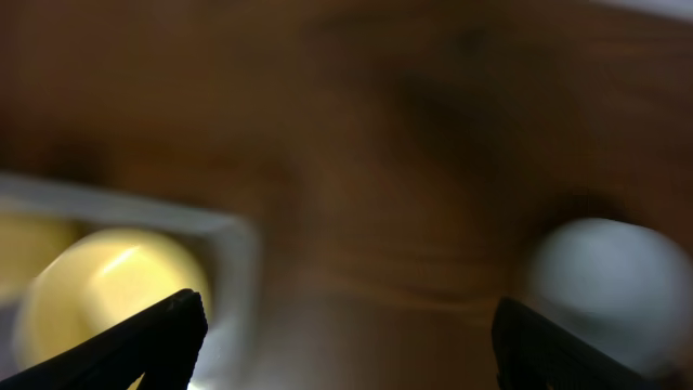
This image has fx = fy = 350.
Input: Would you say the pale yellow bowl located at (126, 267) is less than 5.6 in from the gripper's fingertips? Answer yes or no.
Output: No
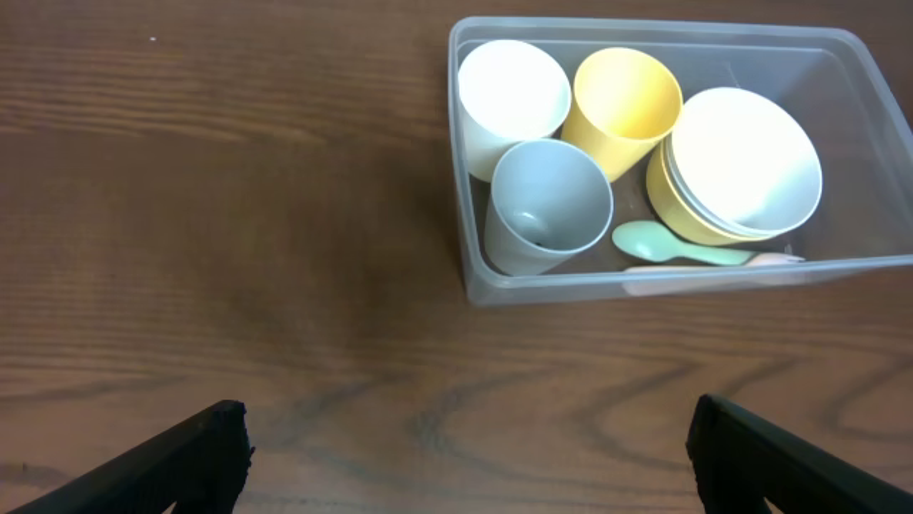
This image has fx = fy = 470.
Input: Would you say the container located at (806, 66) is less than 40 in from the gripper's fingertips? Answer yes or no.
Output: Yes
